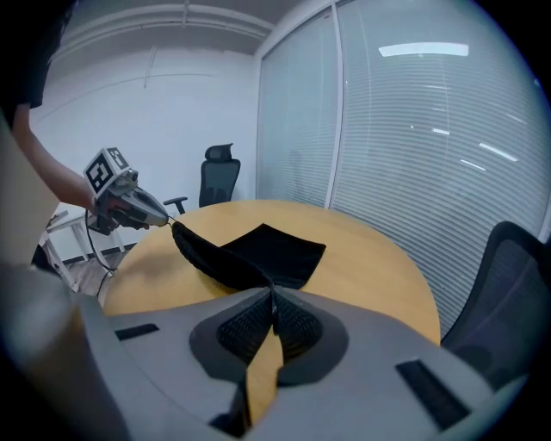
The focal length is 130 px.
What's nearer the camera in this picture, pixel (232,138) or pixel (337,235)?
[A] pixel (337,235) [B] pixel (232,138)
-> A
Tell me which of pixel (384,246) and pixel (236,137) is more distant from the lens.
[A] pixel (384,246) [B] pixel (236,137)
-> B
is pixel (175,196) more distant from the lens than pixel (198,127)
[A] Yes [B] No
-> A
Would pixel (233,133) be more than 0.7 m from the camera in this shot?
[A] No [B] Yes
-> B
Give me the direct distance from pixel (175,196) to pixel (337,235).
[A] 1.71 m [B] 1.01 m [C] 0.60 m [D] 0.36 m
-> A
